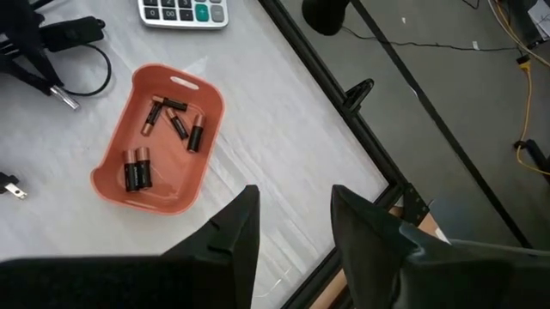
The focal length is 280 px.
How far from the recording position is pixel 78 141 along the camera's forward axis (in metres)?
0.321

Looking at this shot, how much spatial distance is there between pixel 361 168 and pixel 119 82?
1.220 feet

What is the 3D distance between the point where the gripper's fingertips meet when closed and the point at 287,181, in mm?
300

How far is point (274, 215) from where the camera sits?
0.392 m

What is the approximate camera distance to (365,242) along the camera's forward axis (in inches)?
3.14

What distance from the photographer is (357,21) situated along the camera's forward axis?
169.0 cm

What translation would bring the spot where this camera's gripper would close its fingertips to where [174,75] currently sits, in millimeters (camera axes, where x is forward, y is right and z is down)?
(215, -128, -111)

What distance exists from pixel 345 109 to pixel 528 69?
277.8 cm

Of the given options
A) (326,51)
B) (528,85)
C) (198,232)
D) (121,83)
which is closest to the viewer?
(198,232)

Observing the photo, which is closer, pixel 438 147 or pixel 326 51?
pixel 326 51

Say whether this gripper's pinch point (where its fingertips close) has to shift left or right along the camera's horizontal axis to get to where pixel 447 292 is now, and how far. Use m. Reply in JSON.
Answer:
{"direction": "right", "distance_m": 0.020}

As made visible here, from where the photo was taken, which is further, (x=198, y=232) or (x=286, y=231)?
(x=286, y=231)

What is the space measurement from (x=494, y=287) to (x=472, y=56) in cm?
256.7

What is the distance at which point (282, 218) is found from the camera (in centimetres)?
39.6

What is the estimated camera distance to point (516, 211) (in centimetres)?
192.2

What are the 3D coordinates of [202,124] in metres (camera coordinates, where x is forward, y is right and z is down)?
(0.361, -0.094, -0.038)

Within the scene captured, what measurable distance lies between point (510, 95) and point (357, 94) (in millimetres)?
2395

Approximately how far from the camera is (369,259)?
0.253ft

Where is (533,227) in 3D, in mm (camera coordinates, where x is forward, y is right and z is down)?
(1951, 1812, 516)

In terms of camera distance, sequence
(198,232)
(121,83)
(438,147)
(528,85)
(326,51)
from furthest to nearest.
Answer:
(528,85) > (438,147) > (326,51) > (121,83) > (198,232)

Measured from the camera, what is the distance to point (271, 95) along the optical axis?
42.2cm

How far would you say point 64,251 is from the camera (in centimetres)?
29.9

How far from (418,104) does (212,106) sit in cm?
173.1

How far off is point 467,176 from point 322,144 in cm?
180.1

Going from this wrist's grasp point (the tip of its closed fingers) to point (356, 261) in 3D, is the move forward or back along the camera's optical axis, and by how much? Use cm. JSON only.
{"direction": "back", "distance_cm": 2.3}

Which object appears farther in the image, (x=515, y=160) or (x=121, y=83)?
(x=515, y=160)

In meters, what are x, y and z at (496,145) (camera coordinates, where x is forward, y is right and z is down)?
(1.966, 1.566, -0.064)
